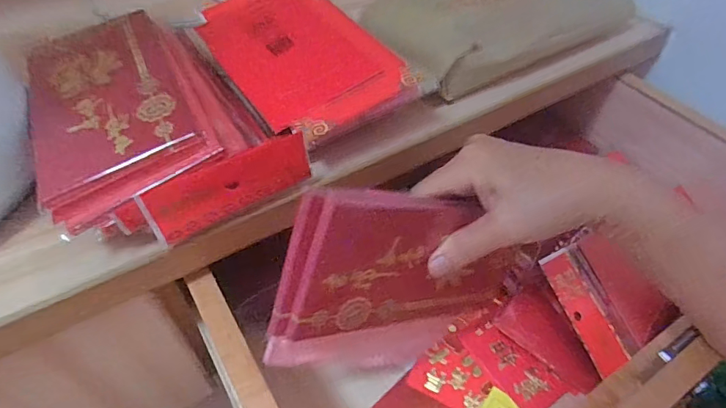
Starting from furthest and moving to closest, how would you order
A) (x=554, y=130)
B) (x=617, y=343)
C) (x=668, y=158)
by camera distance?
(x=554, y=130), (x=668, y=158), (x=617, y=343)

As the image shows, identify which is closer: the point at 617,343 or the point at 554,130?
the point at 617,343

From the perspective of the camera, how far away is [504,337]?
394 millimetres

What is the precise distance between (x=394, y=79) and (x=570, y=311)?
218mm

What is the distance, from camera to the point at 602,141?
1.671 feet

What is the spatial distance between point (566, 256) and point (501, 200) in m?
0.143

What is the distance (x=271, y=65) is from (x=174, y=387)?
0.266m

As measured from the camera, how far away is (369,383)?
0.384m

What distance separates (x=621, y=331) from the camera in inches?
14.16

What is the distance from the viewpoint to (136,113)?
0.974 feet

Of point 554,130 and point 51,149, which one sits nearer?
point 51,149

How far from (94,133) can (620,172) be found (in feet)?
0.987

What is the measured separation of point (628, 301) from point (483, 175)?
0.189 metres

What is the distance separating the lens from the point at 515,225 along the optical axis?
264 mm

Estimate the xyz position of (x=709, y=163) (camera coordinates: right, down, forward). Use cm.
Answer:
(32.2, -3.8, 41.6)

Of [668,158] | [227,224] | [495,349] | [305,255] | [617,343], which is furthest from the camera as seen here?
[668,158]

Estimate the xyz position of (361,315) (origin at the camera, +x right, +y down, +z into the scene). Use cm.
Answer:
(0.0, 6.6, 28.0)

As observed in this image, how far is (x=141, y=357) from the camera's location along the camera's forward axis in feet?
1.133

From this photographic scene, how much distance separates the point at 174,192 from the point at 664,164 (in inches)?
17.77

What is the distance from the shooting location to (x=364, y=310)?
27.9cm

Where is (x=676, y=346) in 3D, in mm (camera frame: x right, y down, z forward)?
(188, 85, 267)

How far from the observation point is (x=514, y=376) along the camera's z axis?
1.234 feet
